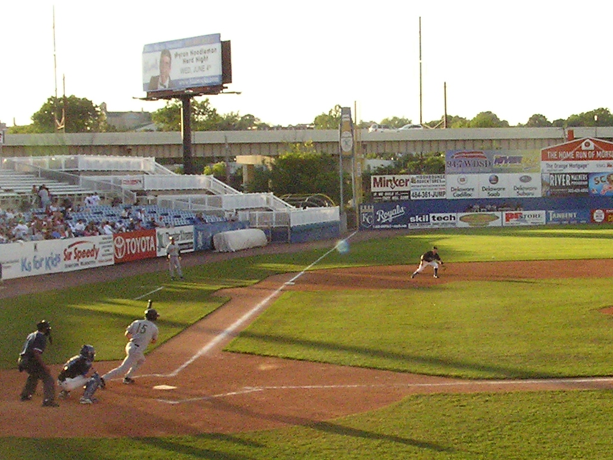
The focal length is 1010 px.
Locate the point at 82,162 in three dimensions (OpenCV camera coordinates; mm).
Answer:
(-12810, -3864, 60388)

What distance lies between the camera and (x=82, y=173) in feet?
197

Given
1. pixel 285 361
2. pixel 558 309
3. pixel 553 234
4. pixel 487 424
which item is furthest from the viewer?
pixel 553 234

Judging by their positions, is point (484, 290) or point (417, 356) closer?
point (417, 356)

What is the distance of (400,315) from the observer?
26107mm

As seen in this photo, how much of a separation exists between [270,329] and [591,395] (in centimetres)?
1046

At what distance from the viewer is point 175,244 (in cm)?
3957

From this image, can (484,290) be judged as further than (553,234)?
No

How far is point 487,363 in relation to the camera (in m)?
18.6

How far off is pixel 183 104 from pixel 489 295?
44.2m

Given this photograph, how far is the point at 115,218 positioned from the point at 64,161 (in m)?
11.1

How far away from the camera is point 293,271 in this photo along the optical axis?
40.9 meters

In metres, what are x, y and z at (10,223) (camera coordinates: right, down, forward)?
(-12.15, -0.22, 43.52)

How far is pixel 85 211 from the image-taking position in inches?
2011

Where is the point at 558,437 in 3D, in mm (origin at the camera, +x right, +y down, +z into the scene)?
(3294, 2714, 12858)

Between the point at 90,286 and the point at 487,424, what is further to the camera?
the point at 90,286

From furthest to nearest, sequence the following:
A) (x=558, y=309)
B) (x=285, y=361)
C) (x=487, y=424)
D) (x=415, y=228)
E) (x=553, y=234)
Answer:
(x=415, y=228) > (x=553, y=234) > (x=558, y=309) > (x=285, y=361) > (x=487, y=424)

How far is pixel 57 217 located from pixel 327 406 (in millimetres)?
33202

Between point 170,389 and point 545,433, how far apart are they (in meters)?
6.92

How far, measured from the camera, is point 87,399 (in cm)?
1653

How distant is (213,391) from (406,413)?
3758mm

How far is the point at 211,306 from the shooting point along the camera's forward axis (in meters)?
29.1

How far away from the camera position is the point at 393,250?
169 ft
